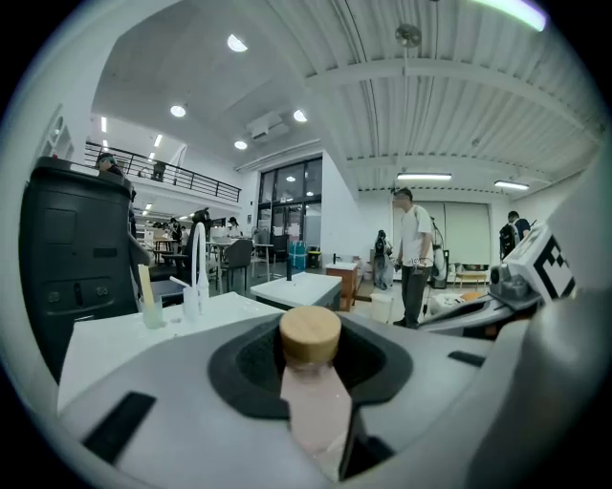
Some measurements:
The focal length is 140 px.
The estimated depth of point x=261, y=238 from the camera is 5.95 meters.
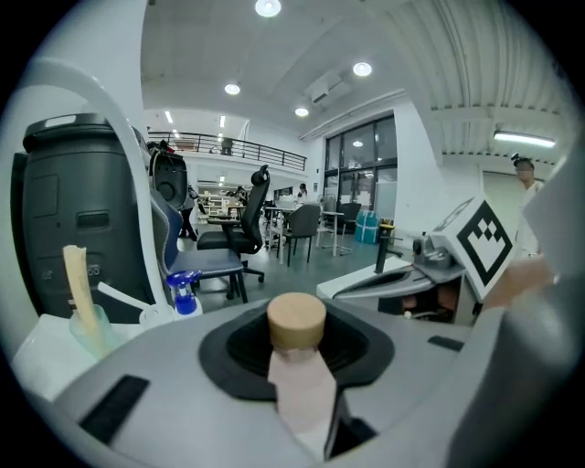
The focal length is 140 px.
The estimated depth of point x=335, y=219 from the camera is 2.20 meters.
